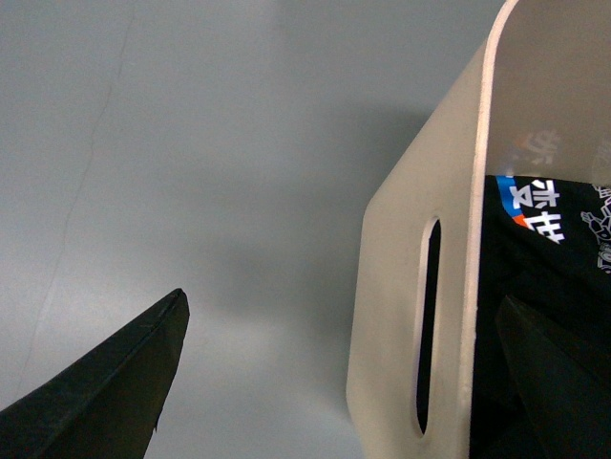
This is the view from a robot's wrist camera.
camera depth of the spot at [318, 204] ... 13.1 inches
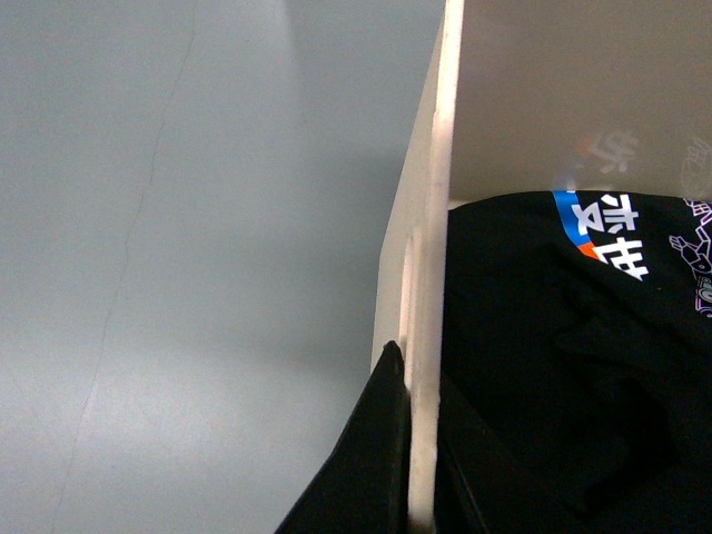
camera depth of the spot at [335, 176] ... 16.8 inches
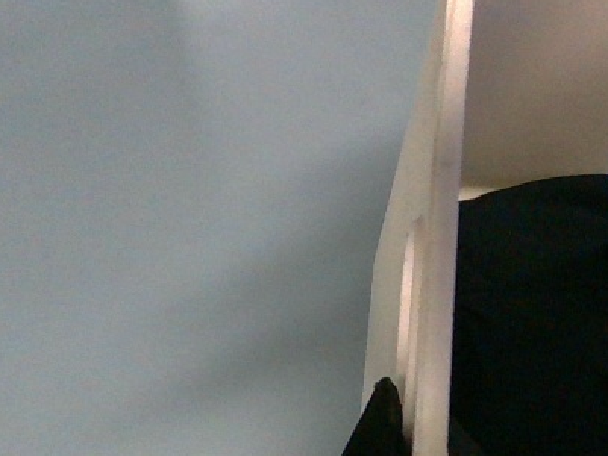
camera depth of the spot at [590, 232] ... 11.2 inches
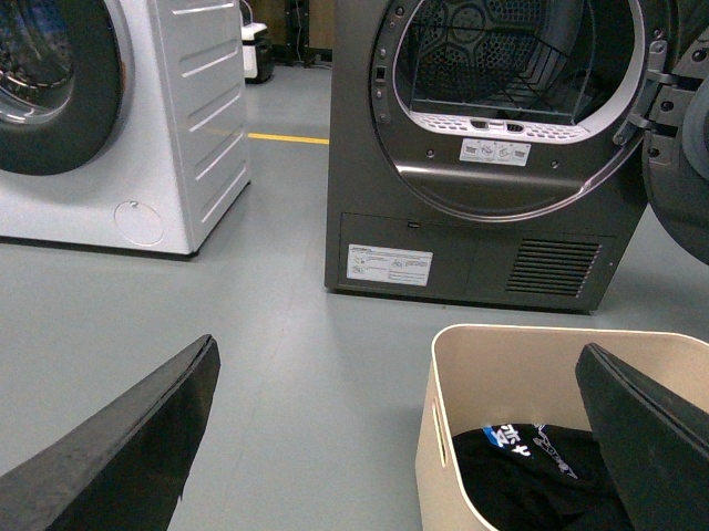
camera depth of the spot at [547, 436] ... 24.4 inches
